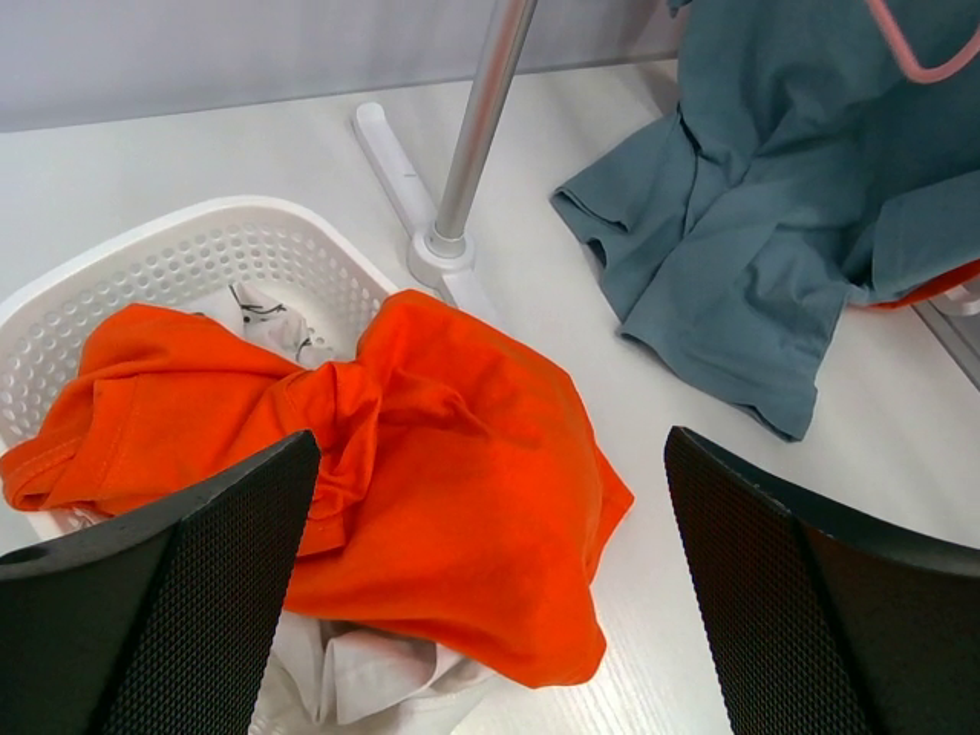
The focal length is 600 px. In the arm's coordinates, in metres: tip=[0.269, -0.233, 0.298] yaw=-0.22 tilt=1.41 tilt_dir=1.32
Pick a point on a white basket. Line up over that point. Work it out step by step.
White basket: pixel (209, 245)
Going straight down, the gripper lands at: (428, 586)
Offset right in the image: about -0.169 m
Offset up in the image: about 0.234 m
Image right, in the arm's axes = (cos(yaw), sin(yaw)) = (cos(-0.22), sin(-0.22)) = (0.976, -0.218)
Image up, in the arm's axes = (-sin(yaw), cos(yaw)) = (0.218, 0.976)
Move = offset right * image right + offset up * image up = -0.169 * (0.976, -0.218) + 0.234 * (0.218, 0.976) = (-0.114, 0.265) m
Goal = tip + move = (0.269, -0.233) + (-0.114, 0.265) = (0.155, 0.032) m
Length of the move = sqrt((-0.114)^2 + 0.265^2) = 0.288 m
Lined up before the move (within 0.02 m)? 0.288 >= 0.02, so no
